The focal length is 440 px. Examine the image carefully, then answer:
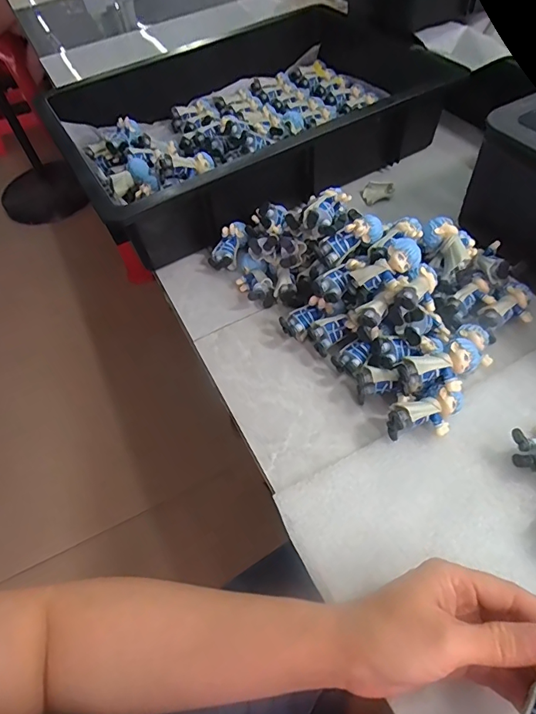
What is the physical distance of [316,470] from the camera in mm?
343

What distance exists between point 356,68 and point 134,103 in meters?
0.343

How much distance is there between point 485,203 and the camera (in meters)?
0.444

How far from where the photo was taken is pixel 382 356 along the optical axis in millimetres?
368

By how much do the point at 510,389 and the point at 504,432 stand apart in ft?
0.139

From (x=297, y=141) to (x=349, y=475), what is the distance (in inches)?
13.37

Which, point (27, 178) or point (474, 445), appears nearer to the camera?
point (474, 445)

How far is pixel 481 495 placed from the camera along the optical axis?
320 millimetres

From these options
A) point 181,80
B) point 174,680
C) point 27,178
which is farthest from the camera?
point 27,178

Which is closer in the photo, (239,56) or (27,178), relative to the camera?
(239,56)

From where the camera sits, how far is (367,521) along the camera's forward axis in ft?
1.035

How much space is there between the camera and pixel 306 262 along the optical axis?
0.439 metres

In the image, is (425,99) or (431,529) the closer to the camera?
(431,529)

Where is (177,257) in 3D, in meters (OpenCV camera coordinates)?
(-0.103, -0.112, 0.497)

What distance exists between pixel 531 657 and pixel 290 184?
0.454 meters

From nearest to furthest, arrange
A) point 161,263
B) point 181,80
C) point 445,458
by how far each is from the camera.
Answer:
point 445,458, point 161,263, point 181,80

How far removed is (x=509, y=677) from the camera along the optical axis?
239mm

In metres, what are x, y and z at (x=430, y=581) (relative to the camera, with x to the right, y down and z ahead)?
(0.090, 0.124, 0.245)

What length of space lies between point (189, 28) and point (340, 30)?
0.547 m

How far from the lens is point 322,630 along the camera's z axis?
242mm

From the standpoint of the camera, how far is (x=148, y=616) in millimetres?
271

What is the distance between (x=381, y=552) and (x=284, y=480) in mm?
84

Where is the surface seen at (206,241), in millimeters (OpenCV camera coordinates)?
(-70, -132, 502)
